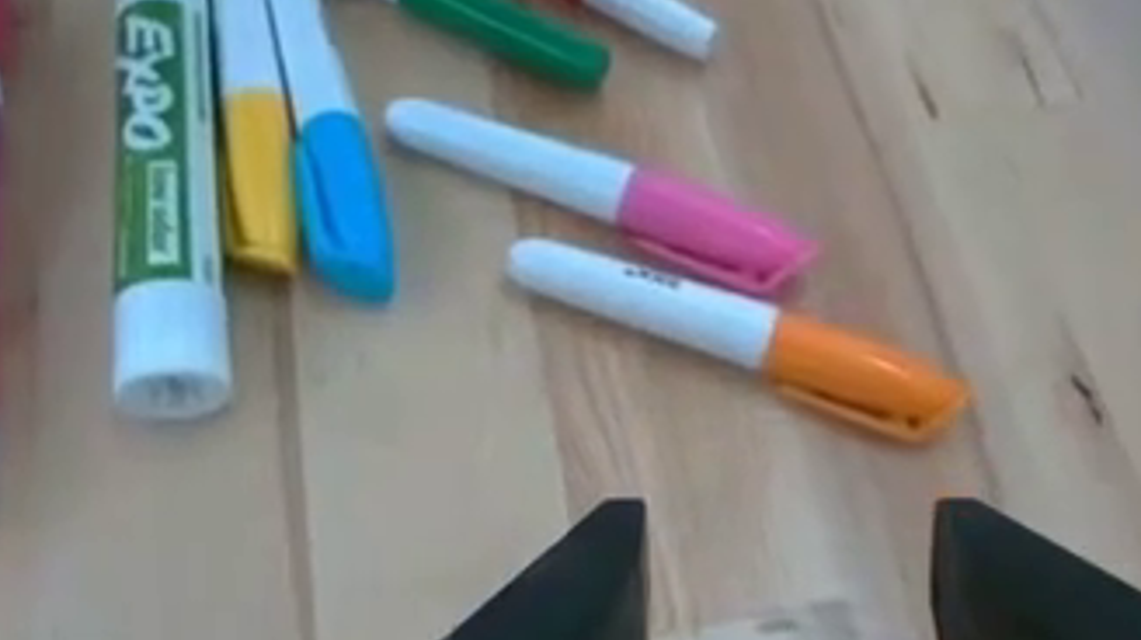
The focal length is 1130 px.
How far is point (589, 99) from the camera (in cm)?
23.8
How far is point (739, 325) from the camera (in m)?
0.204
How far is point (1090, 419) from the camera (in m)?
0.217
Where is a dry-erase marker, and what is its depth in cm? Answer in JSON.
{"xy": [874, 387], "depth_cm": 20.3}
